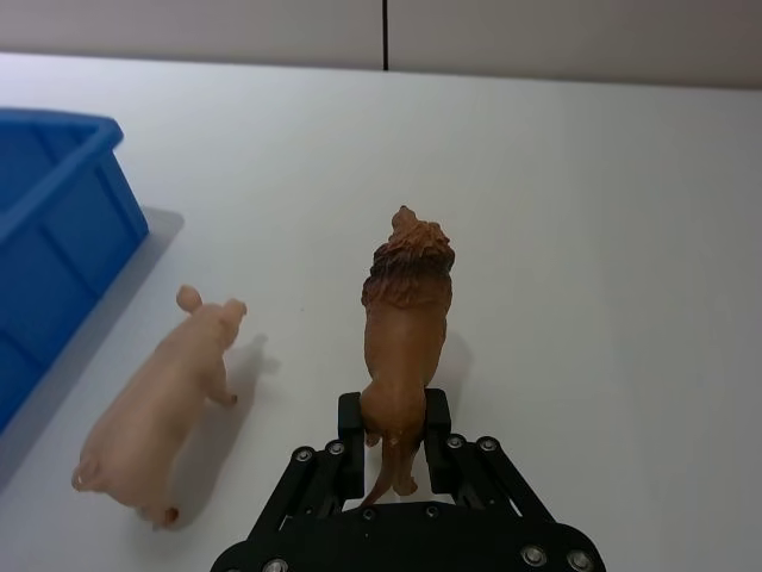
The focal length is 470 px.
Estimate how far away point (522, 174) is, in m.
0.336
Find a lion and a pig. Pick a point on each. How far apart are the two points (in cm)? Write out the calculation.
Lion: pixel (405, 323), depth ~ 16.2 cm
Pig: pixel (162, 400), depth ~ 16.3 cm
Gap in the image plane ~ 8.9 cm
Depth gap = 16.3 - 16.2 = 0.1 cm
Straight-line distance = sqrt(gap in the image plane**2 + depth gap**2) = sqrt(8.9**2 + 0.1**2) = 8.9 cm
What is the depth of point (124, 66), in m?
0.447
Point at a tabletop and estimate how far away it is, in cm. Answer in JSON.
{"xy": [595, 238], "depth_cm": 29.2}
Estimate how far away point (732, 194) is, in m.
0.317
